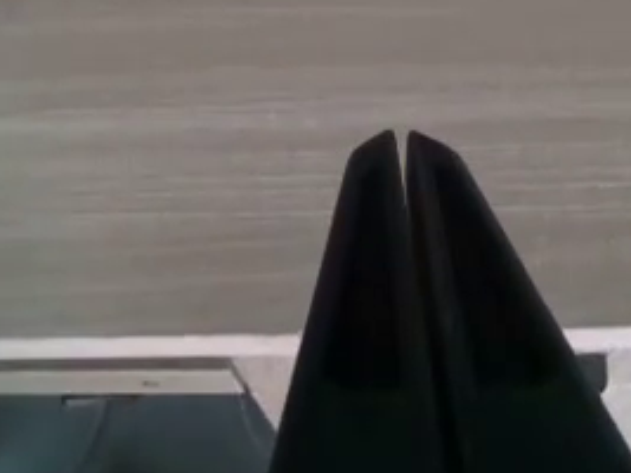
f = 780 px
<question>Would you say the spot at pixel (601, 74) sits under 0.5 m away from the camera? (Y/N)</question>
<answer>Y</answer>
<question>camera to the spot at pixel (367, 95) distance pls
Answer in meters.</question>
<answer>0.42 m</answer>
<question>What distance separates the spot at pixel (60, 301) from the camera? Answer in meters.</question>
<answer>0.39 m</answer>
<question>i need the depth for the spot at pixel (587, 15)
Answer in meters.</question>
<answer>0.43 m</answer>
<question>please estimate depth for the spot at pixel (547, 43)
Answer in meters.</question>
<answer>0.43 m</answer>
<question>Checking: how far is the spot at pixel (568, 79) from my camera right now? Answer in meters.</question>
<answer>0.41 m</answer>
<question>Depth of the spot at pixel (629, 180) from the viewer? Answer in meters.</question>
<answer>0.38 m</answer>
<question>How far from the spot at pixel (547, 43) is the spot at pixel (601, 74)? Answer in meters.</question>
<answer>0.04 m</answer>
